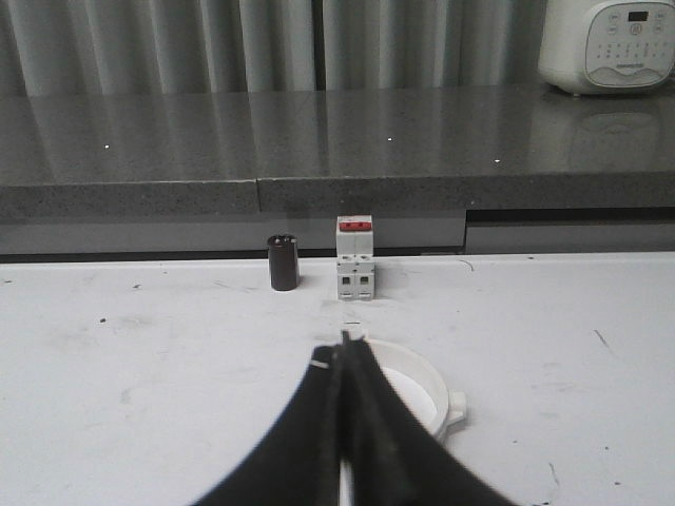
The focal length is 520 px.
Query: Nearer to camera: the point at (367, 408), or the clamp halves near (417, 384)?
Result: The point at (367, 408)
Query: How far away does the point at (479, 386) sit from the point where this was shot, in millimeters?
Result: About 390 mm
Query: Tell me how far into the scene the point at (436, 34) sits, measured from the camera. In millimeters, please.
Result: About 1107 mm
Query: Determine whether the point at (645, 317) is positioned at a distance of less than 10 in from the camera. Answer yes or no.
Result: No
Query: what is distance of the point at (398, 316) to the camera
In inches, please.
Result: About 18.9 in
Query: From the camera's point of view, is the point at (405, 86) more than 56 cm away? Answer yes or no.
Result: Yes
